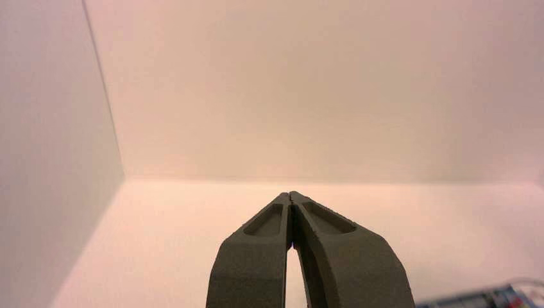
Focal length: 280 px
[request] How far apart, point to point, are the point at column 34, row 232 and the point at column 169, row 269 (cm)? A rough figure will do. Answer in a sentence.
[reply] The point at column 34, row 232 and the point at column 169, row 269 are 20 centimetres apart.
[request] From where the camera is, is the point at column 169, row 269 the more distant one compared to the point at column 325, row 96?
[reply] No
[request] Identify whichever of the point at column 216, row 278 and the point at column 34, row 232 lies farther from the camera. Answer in a sentence.
[reply] In this photo, of the point at column 216, row 278 and the point at column 34, row 232, the more distant one is the point at column 34, row 232.
[request] Give me the depth of the point at column 219, row 12. In cm, please. A rough figure will do. Answer in a sentence.
[reply] The depth of the point at column 219, row 12 is 49 centimetres.
